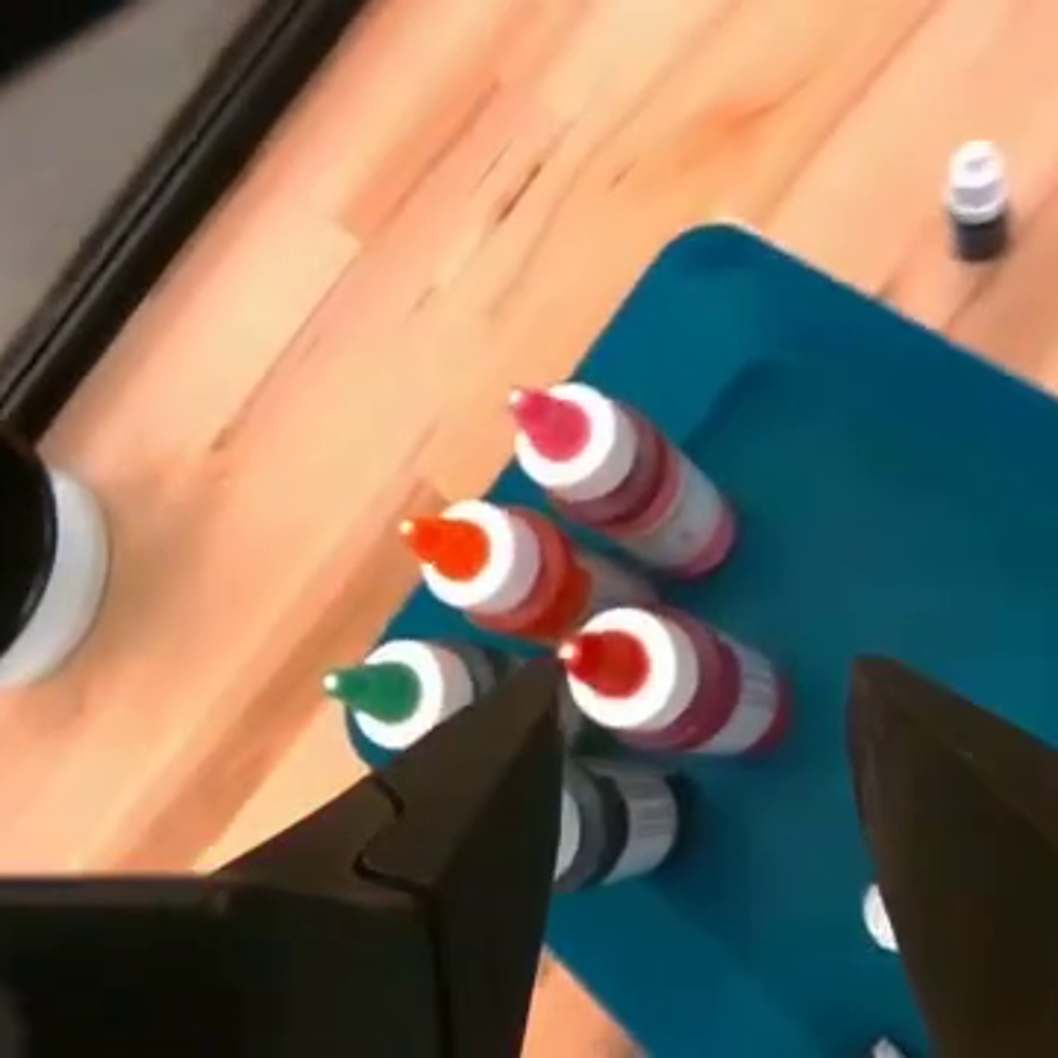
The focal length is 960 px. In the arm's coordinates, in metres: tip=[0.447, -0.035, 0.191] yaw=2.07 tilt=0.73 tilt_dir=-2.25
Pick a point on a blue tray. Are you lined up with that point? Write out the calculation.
Blue tray: at (983, 542)
Where the gripper would land, going straight down: (871, 792)
Error right in the picture ≈ 0.039 m
Error up in the picture ≈ 0.072 m
Picture right, in the arm's axes = (cos(yaw), sin(yaw)) = (cos(2.07), sin(2.07)) = (-0.479, 0.878)
Picture up, in the arm's axes = (-sin(yaw), cos(yaw)) = (-0.878, -0.479)
Move = error right × picture right + error up × picture up = 0.039 × (-0.479, 0.878) + 0.072 × (-0.878, -0.479) = (-0.082, 0.000) m
New position = tip + move = (0.447, -0.035) + (-0.082, 0.000) = (0.365, -0.035) m
Distance to move = √((-0.082)² + 0.000²) = 0.082 m
Lined up (within 0.02 m)? 0.082 ≥ 0.02, so no
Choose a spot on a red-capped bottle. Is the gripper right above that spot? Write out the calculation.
Red-capped bottle: at (624, 483)
Where the gripper would land, going straight down: (871, 792)
Error right in the picture ≈ -0.049 m
Error up in the picture ≈ 0.073 m
Picture right, in the arm's axes = (cos(yaw), sin(yaw)) = (cos(2.07), sin(2.07)) = (-0.479, 0.878)
Picture up, in the arm's axes = (-sin(yaw), cos(yaw)) = (-0.878, -0.479)
Move = error right × picture right + error up × picture up = -0.049 × (-0.479, 0.878) + 0.073 × (-0.878, -0.479) = (-0.041, -0.078) m
New position = tip + move = (0.447, -0.035) + (-0.041, -0.078) = (0.406, -0.113) m
Distance to move = √((-0.041)² + (-0.078)²) = 0.088 m
Lined up (within 0.02 m)? 0.088 ≥ 0.02, so no
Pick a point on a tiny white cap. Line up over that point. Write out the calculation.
Tiny white cap: at (977, 166)
Where the gripper would land, going straight down: (871, 792)
Error right in the picture ≈ 0.048 m
Error up in the picture ≈ 0.169 m
Picture right, in the arm's axes = (cos(yaw), sin(yaw)) = (cos(2.07), sin(2.07)) = (-0.479, 0.878)
Picture up, in the arm's axes = (-sin(yaw), cos(yaw)) = (-0.878, -0.479)
Move = error right × picture right + error up × picture up = 0.048 × (-0.479, 0.878) + 0.169 × (-0.878, -0.479) = (-0.171, -0.039) m
New position = tip + move = (0.447, -0.035) + (-0.171, -0.039) = (0.276, -0.074) m
Distance to move = √((-0.171)² + (-0.039)²) = 0.175 m
Lined up already (within 0.02 m)? 0.175 ≥ 0.02, so no
